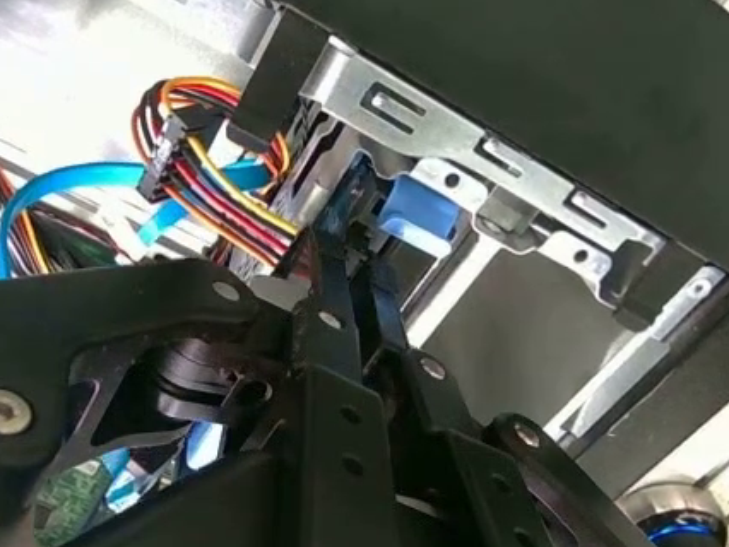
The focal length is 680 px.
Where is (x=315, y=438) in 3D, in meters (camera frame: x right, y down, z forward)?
(-0.006, 0.020, 0.081)

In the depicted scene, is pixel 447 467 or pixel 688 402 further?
pixel 688 402

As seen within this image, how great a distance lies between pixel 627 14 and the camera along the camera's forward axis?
121 mm

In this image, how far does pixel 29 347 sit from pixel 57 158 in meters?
0.253

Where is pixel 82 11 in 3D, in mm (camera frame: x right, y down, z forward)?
(-114, -107, 271)

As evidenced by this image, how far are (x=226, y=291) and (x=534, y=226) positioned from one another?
7.9 centimetres

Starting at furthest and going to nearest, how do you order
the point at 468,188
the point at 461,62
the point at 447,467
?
1. the point at 468,188
2. the point at 461,62
3. the point at 447,467

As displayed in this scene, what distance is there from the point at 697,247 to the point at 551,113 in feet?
0.142

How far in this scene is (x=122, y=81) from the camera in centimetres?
28.5

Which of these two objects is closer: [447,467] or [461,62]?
[447,467]

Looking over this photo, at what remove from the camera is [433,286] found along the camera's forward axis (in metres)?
0.167

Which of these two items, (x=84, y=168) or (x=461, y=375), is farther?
(x=461, y=375)

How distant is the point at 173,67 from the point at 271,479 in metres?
0.243

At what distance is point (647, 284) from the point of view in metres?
0.153

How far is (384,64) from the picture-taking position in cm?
12.3

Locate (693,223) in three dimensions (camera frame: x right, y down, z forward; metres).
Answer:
(0.064, -0.010, 0.141)

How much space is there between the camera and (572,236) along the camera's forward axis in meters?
0.157

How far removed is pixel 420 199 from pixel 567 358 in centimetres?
7.4

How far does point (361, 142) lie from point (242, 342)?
2.66 inches

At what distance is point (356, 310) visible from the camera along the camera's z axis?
0.145 meters

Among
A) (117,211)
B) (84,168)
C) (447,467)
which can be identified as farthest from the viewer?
(117,211)

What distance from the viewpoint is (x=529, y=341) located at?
23.1 centimetres

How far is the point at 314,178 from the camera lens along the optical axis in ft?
0.564
